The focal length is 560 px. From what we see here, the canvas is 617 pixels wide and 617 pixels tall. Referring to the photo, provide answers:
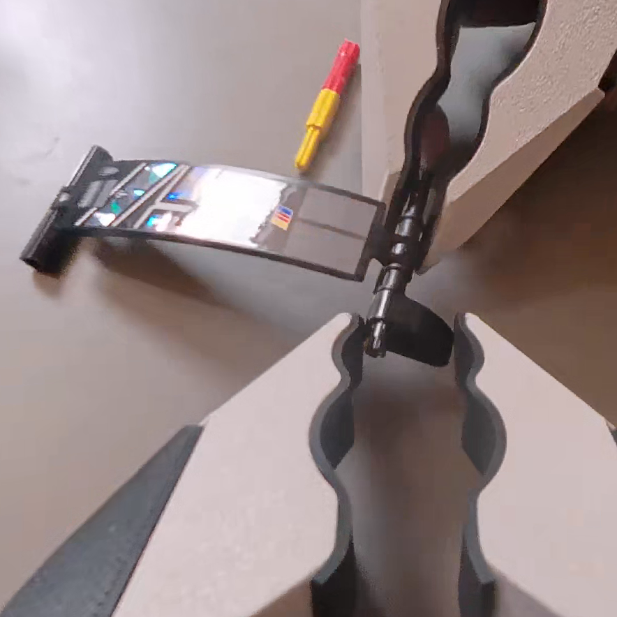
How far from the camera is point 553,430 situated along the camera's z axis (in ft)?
0.284

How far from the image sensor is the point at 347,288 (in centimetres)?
17.8

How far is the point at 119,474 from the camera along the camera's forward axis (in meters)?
0.150

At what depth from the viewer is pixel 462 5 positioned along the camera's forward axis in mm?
153

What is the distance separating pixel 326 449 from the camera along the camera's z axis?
0.325ft

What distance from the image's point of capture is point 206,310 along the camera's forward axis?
0.171 metres

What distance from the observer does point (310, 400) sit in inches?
3.98
